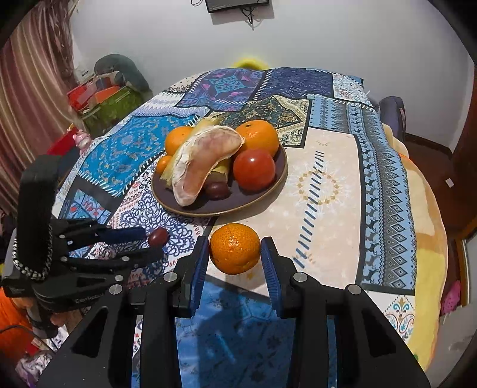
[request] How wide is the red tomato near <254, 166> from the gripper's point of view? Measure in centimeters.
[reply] approximately 4.7cm
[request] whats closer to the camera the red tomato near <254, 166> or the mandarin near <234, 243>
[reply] the mandarin
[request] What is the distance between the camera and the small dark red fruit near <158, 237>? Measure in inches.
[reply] approximately 7.8in
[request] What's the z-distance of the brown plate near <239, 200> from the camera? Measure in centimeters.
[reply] approximately 20.7cm
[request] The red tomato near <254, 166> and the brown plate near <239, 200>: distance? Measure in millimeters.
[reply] approximately 41mm
